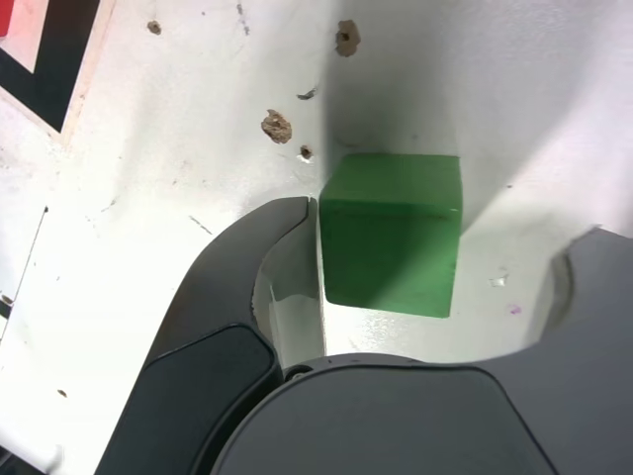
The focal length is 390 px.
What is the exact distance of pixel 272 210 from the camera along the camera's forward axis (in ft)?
0.357

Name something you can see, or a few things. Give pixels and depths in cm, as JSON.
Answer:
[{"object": "green cube", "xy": [391, 233], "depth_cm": 10.4}]

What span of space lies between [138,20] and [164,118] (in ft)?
0.115

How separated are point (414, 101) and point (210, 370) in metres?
0.102

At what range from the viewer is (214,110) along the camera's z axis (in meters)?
0.147

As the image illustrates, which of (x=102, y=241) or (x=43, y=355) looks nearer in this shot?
(x=102, y=241)

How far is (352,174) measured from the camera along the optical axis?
0.121m

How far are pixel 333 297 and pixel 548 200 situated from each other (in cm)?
7.9

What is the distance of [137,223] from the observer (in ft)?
0.627

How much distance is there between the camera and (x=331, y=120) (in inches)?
5.35

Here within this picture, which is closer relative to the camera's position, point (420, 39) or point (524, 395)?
point (524, 395)

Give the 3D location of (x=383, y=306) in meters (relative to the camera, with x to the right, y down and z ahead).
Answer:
(0.021, 0.020, 0.115)

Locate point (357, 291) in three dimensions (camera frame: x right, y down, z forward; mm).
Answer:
(13, 16, 115)

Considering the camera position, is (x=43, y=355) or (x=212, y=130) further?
(x=43, y=355)

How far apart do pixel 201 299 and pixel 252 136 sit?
3.34 inches

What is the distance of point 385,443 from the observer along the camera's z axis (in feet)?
0.167

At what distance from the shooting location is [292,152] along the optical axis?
0.482 ft

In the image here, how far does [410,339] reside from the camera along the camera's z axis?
179 millimetres
